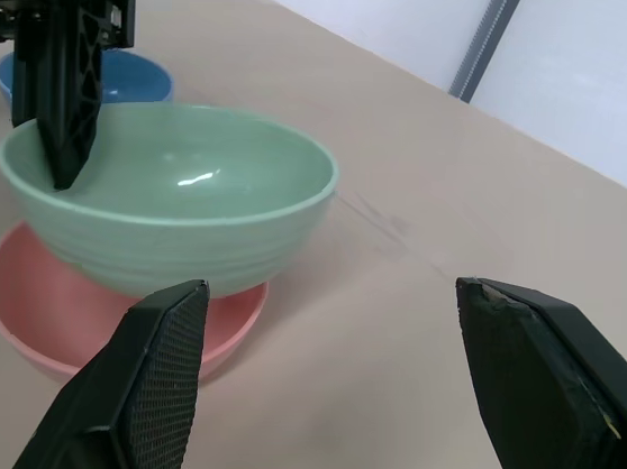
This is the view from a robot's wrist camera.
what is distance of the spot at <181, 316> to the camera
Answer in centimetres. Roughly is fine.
8
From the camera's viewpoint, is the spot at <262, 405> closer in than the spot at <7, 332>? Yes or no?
No
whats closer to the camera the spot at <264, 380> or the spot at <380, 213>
spot at <264, 380>
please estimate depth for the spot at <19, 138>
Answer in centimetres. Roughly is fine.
17
